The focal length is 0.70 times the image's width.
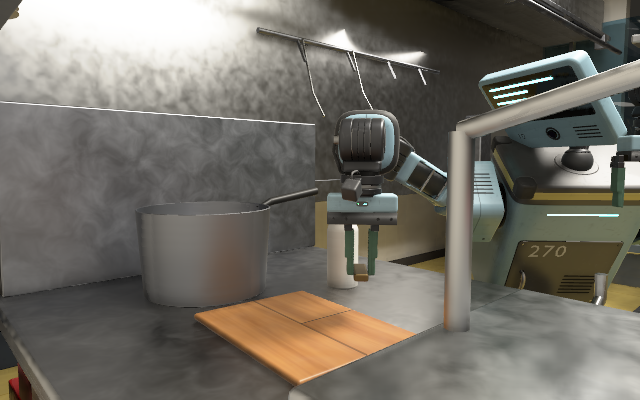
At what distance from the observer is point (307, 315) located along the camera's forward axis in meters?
0.794

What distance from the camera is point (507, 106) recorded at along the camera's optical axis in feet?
1.816

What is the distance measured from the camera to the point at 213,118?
4.010ft

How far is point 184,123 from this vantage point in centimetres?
116.8

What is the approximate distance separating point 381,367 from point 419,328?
0.275 meters

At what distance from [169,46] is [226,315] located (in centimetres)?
197.2

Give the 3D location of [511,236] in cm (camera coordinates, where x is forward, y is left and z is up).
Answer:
(116.9, -49.2, -9.4)

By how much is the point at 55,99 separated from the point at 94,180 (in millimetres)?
1277

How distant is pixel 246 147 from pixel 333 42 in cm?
210.7

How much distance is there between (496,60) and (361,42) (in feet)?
6.836

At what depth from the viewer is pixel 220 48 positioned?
101.31 inches

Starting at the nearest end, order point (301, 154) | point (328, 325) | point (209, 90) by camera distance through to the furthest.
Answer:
point (328, 325), point (301, 154), point (209, 90)

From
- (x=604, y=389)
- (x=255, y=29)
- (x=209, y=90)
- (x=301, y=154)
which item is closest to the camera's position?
(x=604, y=389)

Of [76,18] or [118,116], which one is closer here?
[118,116]

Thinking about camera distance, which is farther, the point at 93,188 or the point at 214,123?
the point at 214,123

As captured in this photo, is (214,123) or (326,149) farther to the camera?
(326,149)

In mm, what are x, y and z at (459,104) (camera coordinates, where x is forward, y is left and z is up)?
(4303, -1320, 904)

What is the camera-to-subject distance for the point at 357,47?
3.321m

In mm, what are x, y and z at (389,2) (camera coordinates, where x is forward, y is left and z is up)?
(3529, -539, 1533)

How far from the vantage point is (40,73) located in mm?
1991

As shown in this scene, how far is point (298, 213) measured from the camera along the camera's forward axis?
1.446 metres

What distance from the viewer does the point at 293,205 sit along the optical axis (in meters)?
1.430

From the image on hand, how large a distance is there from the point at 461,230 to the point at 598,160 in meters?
0.769
